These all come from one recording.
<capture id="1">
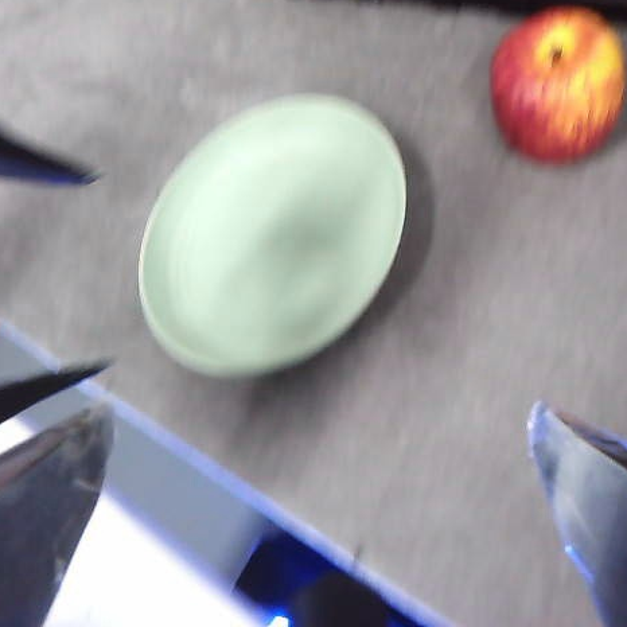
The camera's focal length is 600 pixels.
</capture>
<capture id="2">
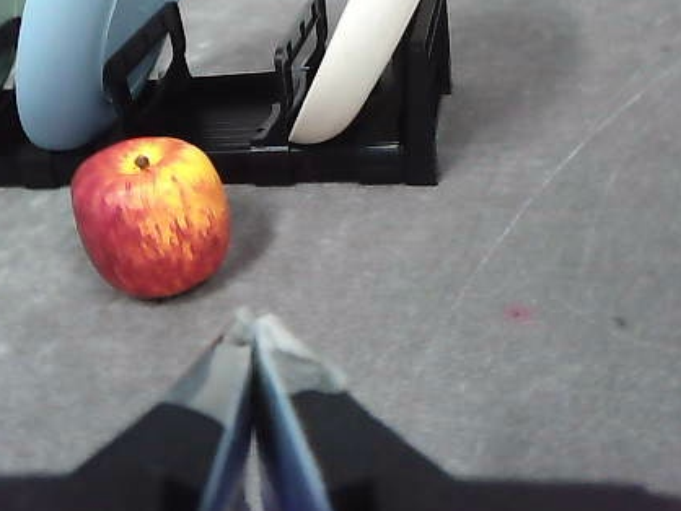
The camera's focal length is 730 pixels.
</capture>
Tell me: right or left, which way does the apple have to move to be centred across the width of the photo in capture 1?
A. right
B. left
B
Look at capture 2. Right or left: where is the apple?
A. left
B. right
A
